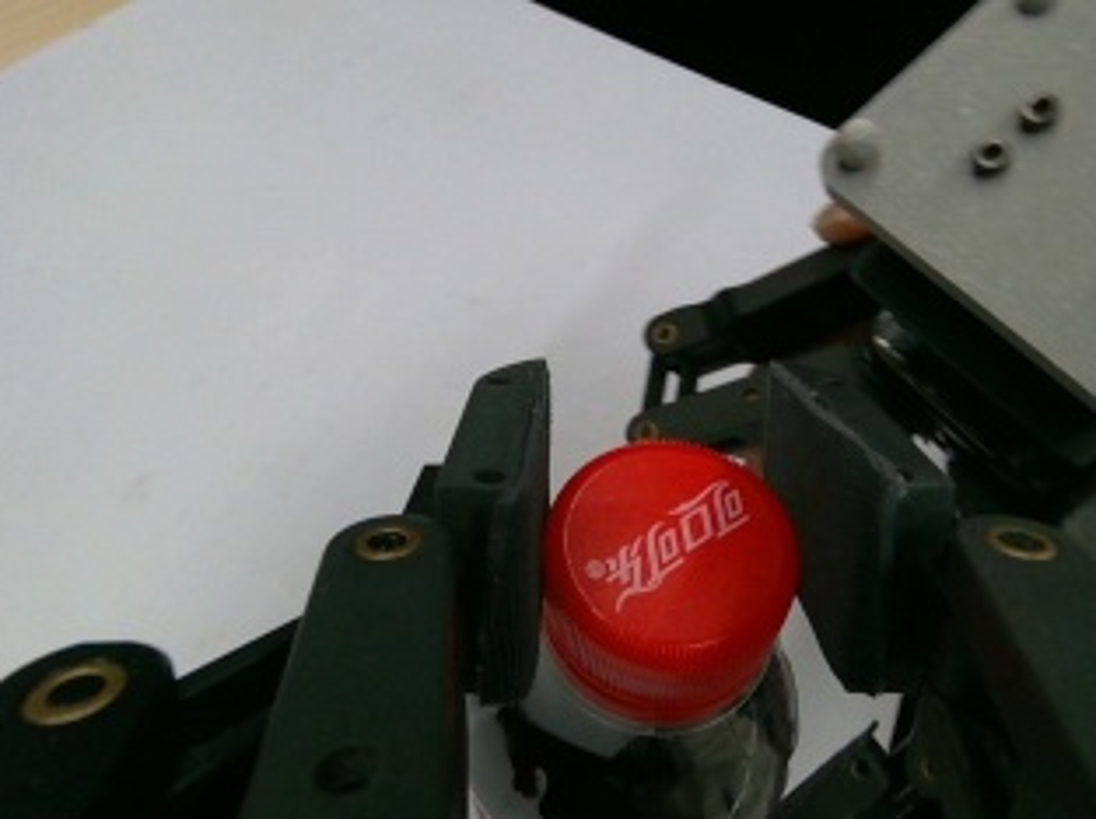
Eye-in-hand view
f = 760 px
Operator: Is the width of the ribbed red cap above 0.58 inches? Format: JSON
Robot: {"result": true}
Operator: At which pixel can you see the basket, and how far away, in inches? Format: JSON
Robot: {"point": null, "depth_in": null}
